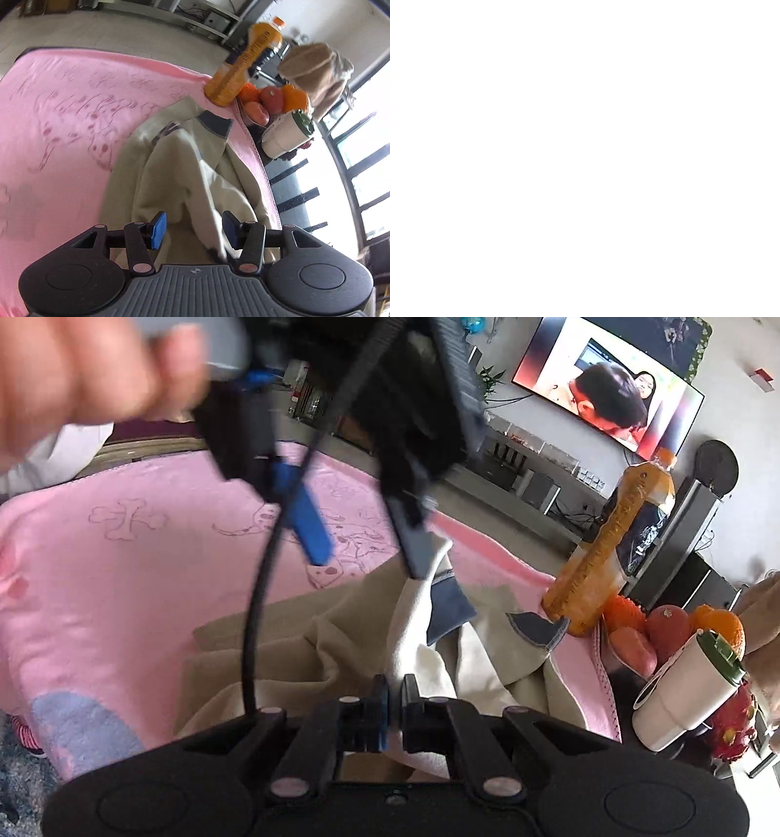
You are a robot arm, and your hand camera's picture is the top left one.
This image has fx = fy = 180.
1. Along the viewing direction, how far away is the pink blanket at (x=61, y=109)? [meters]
About 0.251 m
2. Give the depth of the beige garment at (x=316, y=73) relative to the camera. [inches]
About 42.4 in
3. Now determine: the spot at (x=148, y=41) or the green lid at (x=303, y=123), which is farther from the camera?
The spot at (x=148, y=41)
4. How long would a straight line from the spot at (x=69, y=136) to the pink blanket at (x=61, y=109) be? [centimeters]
About 7.1 cm
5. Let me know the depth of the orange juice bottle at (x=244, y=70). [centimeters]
About 38.9 cm
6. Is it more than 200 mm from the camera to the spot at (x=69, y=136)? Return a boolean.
True
